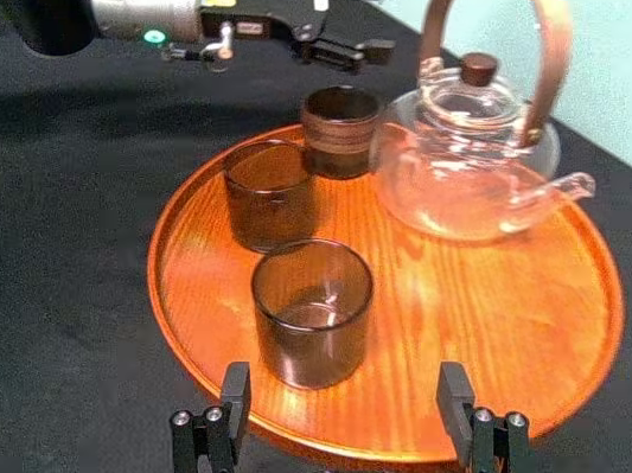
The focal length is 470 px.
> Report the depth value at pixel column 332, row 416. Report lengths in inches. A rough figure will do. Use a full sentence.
Pixel column 332, row 416 lies at roughly 10 in from the camera.
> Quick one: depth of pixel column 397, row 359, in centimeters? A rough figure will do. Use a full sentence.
In this image, the depth of pixel column 397, row 359 is roughly 28 cm.
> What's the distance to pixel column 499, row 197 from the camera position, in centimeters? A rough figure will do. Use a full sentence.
Pixel column 499, row 197 is at a depth of 32 cm.
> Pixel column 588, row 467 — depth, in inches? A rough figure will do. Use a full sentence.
The camera is separated from pixel column 588, row 467 by 9 in.
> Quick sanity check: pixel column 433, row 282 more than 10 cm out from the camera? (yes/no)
Yes.
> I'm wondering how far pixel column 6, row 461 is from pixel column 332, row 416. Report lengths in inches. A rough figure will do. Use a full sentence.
The Euclidean distance from pixel column 332, row 416 to pixel column 6, row 461 measures 7 in.
